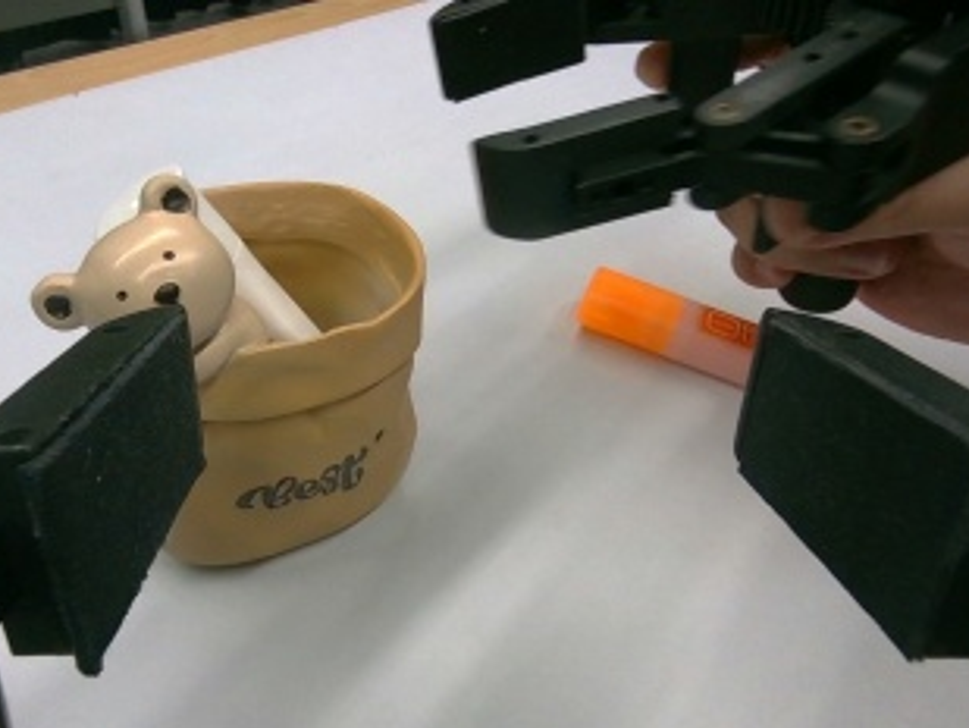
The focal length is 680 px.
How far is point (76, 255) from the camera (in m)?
0.281
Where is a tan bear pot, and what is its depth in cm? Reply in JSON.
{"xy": [305, 409], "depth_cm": 15.2}
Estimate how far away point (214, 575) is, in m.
0.186
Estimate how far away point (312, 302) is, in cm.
20.4
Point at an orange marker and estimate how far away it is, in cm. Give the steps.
Pixel: (635, 312)
Edges: (659, 352), (680, 297)
Apparent size = sqrt((680 - 659)**2 + (352 - 297)**2) = 59 px
Physical size ~ 2.3 cm
Distance = focal length * physical size / apparent size = 680 * 2.3 / 59 = 26.5 cm
